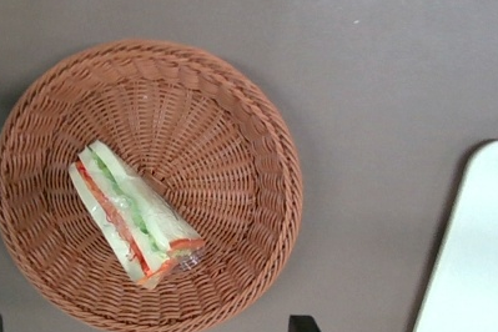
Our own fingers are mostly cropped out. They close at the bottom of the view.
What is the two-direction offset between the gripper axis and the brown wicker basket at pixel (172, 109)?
That's 0.2 centimetres to the right and 5.6 centimetres up.
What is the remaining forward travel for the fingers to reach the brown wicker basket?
Roughly 32.0 centimetres.
